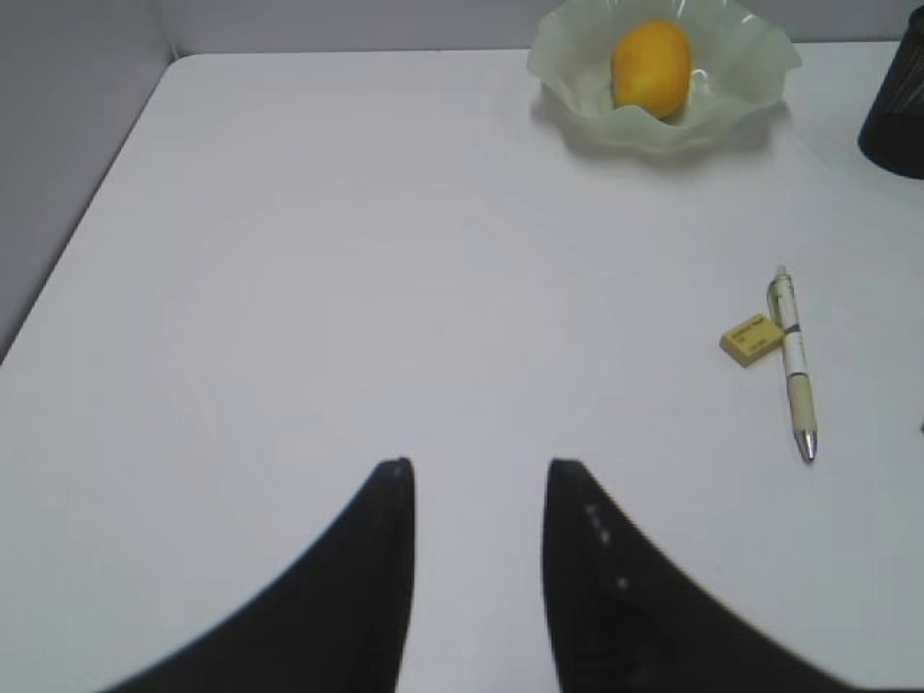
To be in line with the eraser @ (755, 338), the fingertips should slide 6.8 in to the right.
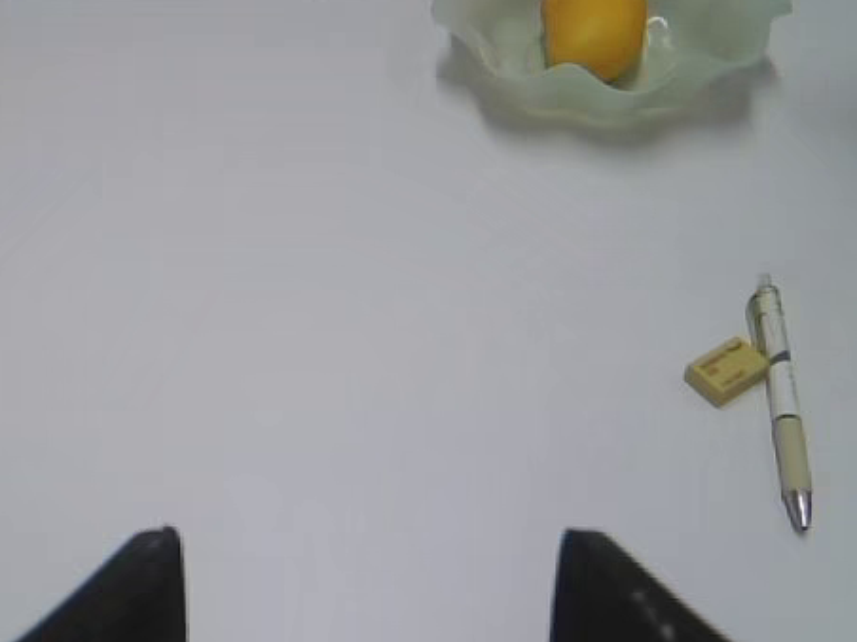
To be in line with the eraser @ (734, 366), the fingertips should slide 6.9 in to the right.
